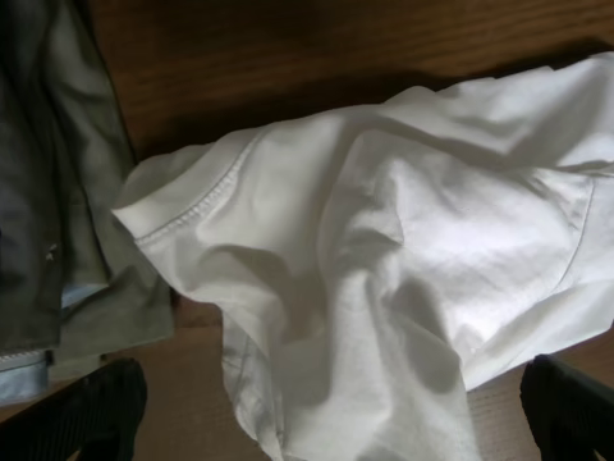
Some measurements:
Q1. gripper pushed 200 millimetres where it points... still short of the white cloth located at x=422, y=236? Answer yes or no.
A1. No

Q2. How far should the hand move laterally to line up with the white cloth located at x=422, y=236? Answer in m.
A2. Right 0.036 metres

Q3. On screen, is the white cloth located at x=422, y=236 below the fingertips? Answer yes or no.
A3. No

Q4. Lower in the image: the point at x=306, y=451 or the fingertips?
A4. The point at x=306, y=451

